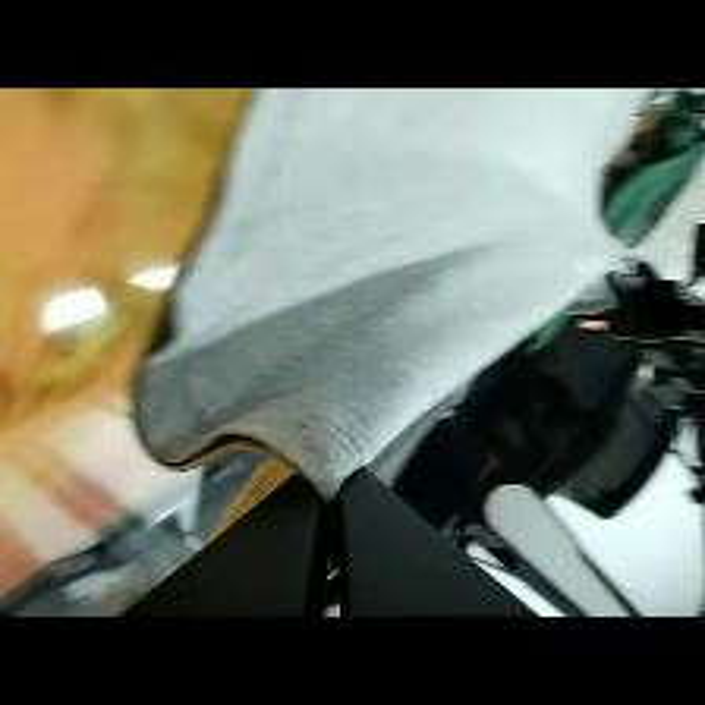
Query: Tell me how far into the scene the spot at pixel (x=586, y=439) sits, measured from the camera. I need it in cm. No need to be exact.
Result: Depth: 165 cm.
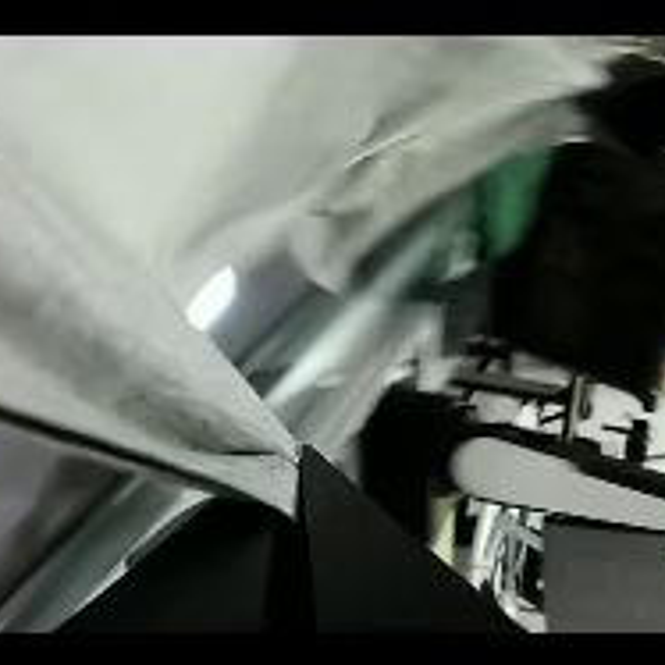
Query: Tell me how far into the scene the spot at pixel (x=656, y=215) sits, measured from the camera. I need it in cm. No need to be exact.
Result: Depth: 160 cm.
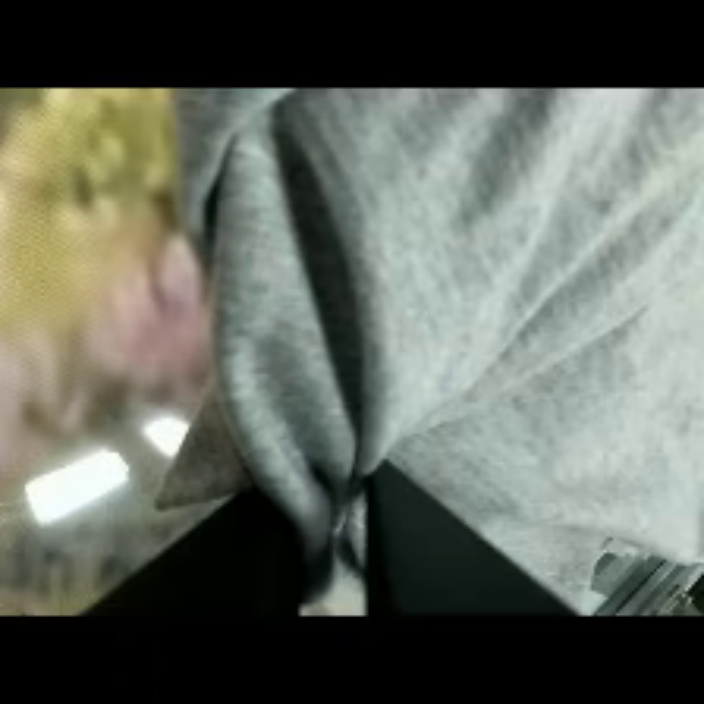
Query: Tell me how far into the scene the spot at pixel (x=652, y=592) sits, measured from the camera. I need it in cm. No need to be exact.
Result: Depth: 52 cm.
